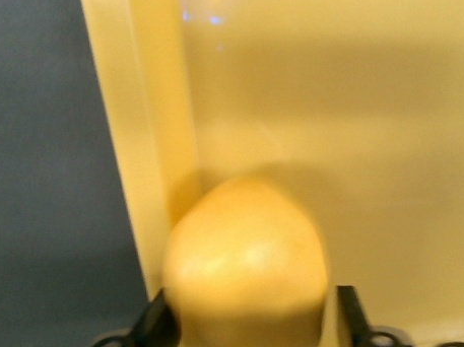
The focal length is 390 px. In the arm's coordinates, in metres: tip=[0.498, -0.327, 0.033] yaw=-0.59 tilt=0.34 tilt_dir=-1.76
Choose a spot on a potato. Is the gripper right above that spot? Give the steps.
Potato: at (245, 260)
Where the gripper would land: (258, 321)
Offset right in the picture ≈ -0.005 m
Offset up in the picture ≈ 0.044 m
Picture right, in the arm's axes = (cos(yaw), sin(yaw)) = (cos(-0.59), sin(-0.59)) = (0.831, -0.556)
Picture up, in the arm's axes = (-sin(yaw), cos(yaw)) = (0.556, 0.831)
Move = offset right · picture right + offset up · picture up = -0.005 · (0.831, -0.556) + 0.044 · (0.556, 0.831) = (0.020, 0.039) m
New position = tip + move = (0.498, -0.327) + (0.020, 0.039) = (0.518, -0.288) m
Length of the move = √(0.020² + 0.039²) = 0.044 m
Lined up (within 0.02 m)? 0.044 ≥ 0.02, so no
